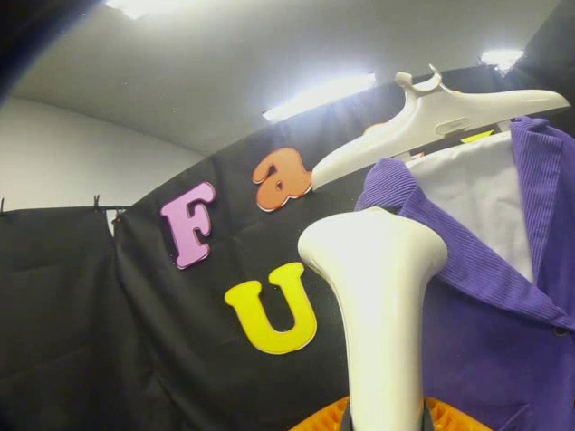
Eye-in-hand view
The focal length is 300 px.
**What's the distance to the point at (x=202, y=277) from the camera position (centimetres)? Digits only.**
99.4

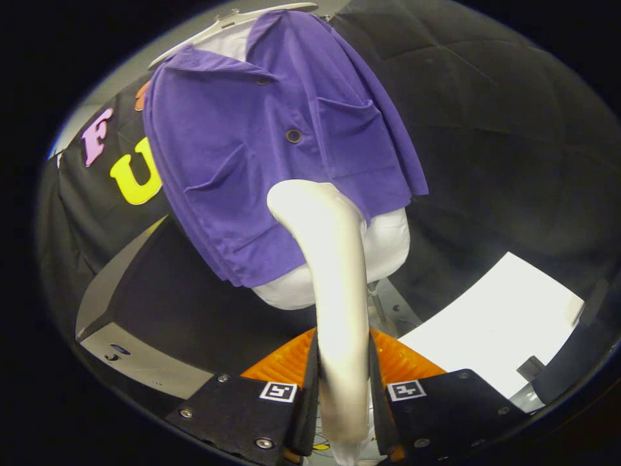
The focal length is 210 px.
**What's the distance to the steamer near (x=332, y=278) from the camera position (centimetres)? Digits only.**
12.0

